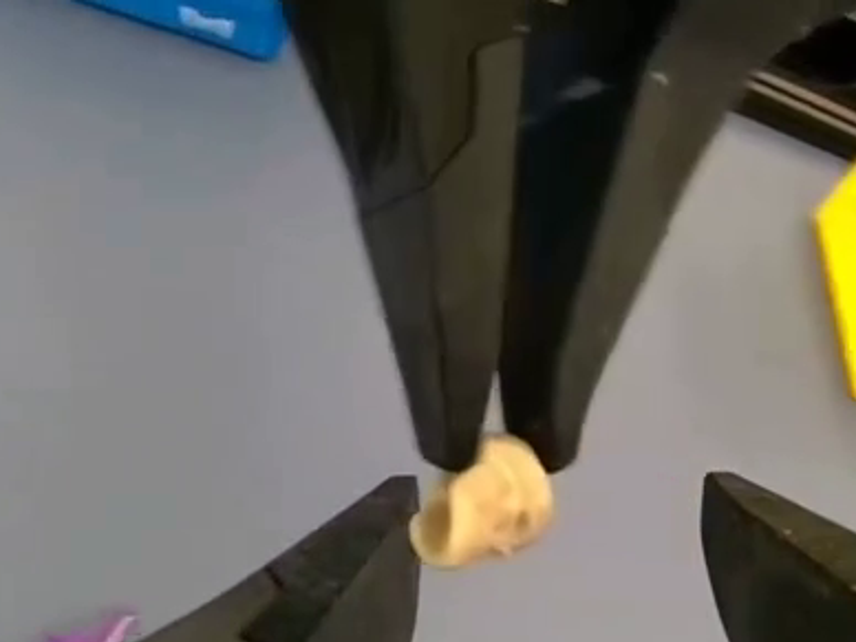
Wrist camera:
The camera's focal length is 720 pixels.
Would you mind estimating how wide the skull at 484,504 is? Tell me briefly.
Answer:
1.9 centimeters or so.
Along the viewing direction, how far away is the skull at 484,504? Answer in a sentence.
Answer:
I'd estimate 9.1 centimeters.
